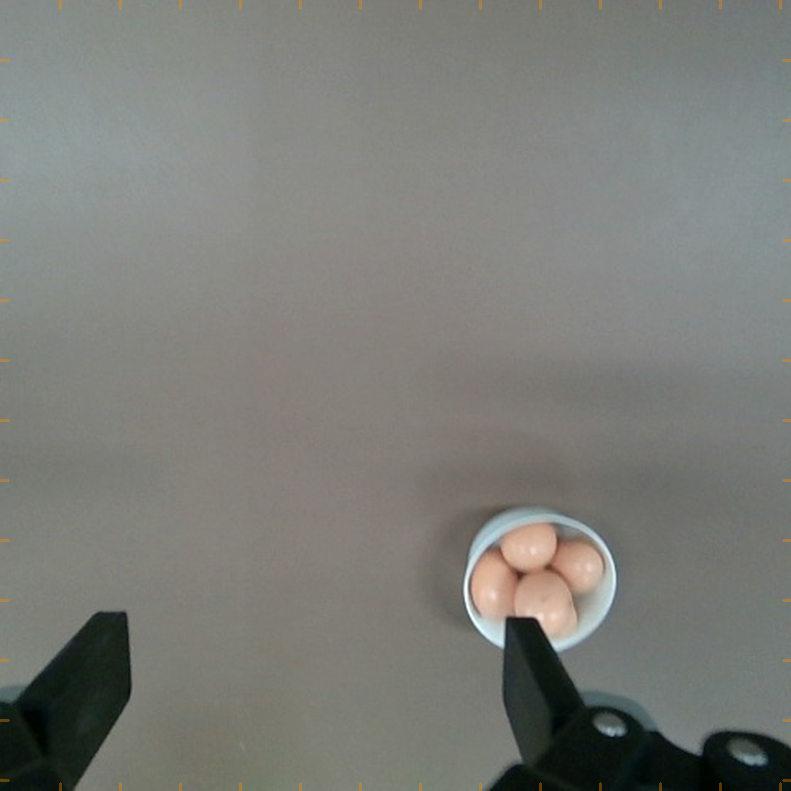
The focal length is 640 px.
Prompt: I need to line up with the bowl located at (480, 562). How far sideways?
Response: right 4.1 inches

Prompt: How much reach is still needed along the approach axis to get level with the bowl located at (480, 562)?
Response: approx. 12.8 inches

